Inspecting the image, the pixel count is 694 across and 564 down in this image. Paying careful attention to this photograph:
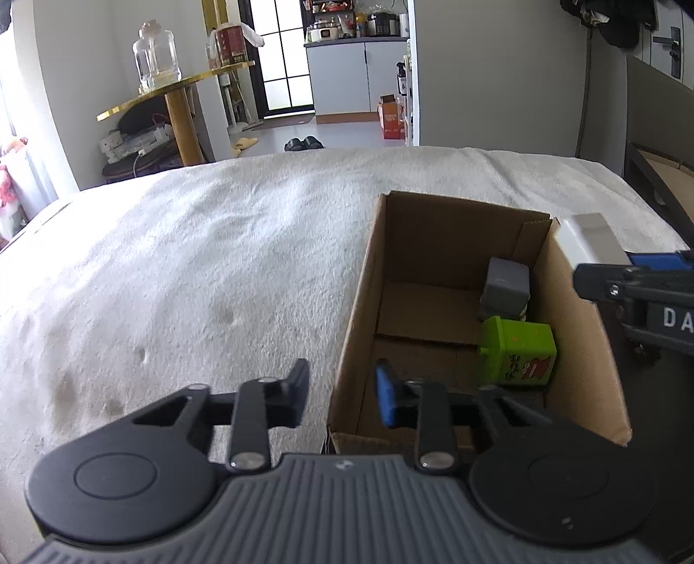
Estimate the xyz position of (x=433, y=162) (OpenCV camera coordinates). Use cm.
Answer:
(17.1, -23.5, 55.2)

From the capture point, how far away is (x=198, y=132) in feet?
4.559

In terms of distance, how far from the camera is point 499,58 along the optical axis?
3.376 ft

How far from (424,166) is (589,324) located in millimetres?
459

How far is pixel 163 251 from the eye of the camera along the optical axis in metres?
0.411

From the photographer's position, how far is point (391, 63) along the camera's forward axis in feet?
6.532

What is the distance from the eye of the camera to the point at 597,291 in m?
0.116

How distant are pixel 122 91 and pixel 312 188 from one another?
1510 mm

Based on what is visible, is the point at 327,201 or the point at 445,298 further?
the point at 327,201

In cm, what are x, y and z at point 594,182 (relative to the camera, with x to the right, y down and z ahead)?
(48.0, -20.0, 44.7)

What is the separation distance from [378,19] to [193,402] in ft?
9.418

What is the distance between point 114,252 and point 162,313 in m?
0.244

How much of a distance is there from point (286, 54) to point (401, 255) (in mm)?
3034

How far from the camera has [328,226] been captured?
1.337 feet

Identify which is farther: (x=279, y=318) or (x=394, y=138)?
(x=394, y=138)

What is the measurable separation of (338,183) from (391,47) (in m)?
2.182

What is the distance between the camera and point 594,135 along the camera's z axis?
3.479ft

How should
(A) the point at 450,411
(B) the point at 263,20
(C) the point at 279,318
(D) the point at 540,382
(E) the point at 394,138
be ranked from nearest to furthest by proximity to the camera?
(A) the point at 450,411
(D) the point at 540,382
(C) the point at 279,318
(E) the point at 394,138
(B) the point at 263,20

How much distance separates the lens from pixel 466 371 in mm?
218

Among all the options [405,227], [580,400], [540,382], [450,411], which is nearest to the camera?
[450,411]

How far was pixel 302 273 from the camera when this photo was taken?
0.333 meters

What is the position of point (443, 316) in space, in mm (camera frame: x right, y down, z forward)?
(84, 23, 255)
